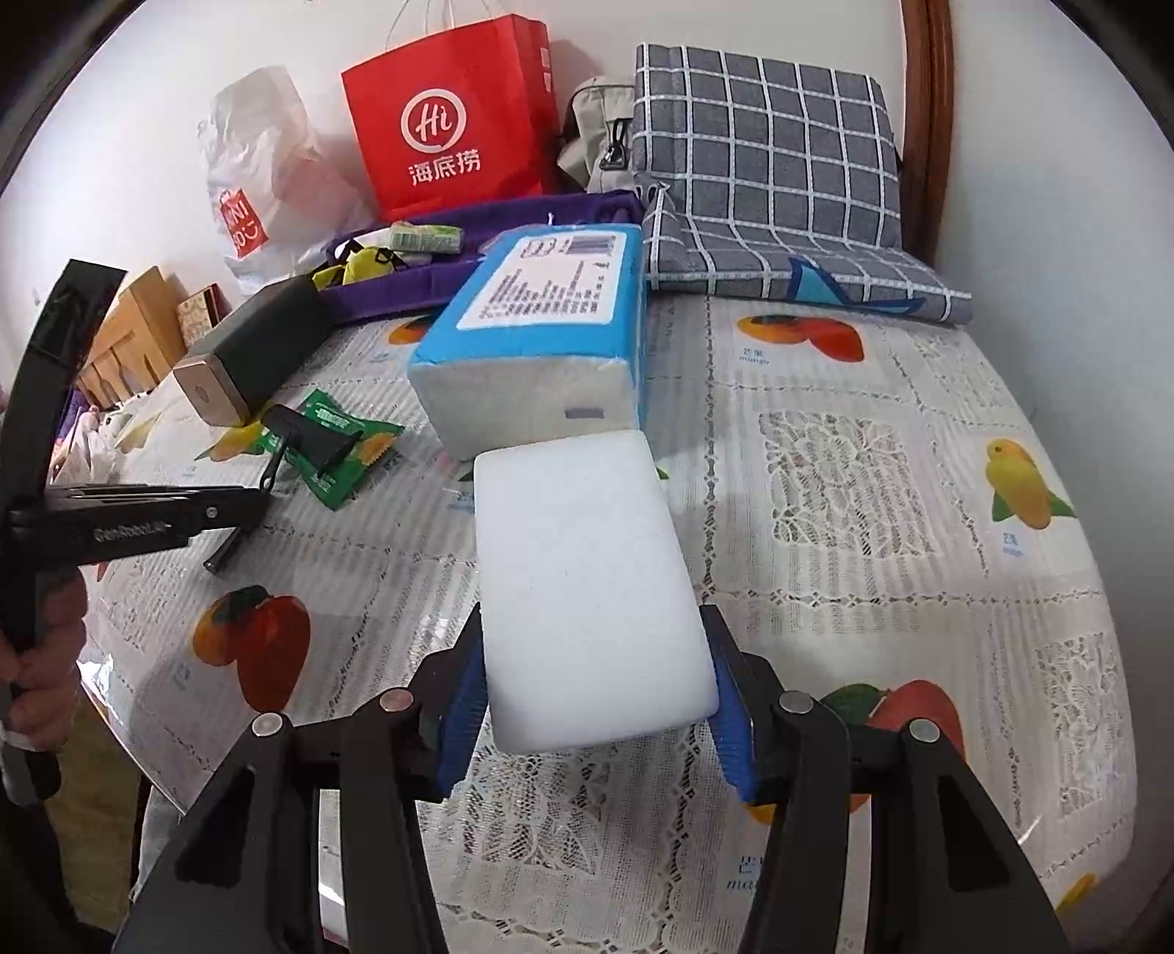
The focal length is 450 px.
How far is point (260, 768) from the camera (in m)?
0.047
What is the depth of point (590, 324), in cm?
16.0
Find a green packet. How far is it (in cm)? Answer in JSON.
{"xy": [336, 481], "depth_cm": 19.3}
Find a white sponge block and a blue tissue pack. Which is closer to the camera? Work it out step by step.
White sponge block: at (596, 650), depth: about 9.3 cm
Blue tissue pack: at (536, 352), depth: about 15.3 cm
Comparison: 9.3 < 15.3
Closer to the camera: white sponge block
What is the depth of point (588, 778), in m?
0.114
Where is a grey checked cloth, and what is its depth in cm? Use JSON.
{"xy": [764, 166], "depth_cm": 31.4}
